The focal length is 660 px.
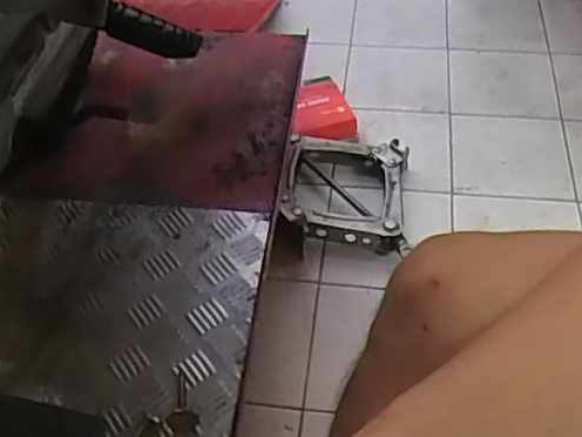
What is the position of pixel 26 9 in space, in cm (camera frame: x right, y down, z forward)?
(-20.5, -16.1, 51.4)

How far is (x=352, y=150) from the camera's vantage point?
1096mm

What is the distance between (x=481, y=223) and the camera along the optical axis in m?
1.063

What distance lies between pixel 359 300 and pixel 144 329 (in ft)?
1.132

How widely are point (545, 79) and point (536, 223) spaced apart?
0.328m

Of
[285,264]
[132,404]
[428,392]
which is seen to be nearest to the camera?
[428,392]

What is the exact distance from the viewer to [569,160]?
1105 millimetres

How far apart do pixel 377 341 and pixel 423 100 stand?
34.28 inches

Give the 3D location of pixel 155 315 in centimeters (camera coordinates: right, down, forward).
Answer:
(-15.1, 10.8, 74.0)

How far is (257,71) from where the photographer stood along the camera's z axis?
964 millimetres

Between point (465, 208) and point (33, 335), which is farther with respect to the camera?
point (465, 208)

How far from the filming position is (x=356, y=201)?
1.069m

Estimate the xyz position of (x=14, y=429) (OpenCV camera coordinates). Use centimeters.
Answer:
(-17.4, 13.2, 41.7)

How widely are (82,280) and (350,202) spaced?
451mm

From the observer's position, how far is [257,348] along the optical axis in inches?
34.97

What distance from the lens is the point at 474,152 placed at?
3.663 ft

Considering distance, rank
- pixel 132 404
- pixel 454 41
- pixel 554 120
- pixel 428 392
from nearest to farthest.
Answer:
1. pixel 428 392
2. pixel 132 404
3. pixel 554 120
4. pixel 454 41

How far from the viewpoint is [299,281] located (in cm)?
97.5

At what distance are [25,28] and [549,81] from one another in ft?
3.207

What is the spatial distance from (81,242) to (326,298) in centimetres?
35.5

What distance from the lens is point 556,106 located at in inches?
46.54

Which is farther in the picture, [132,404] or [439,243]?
[132,404]

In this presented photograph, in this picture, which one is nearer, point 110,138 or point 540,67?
point 110,138
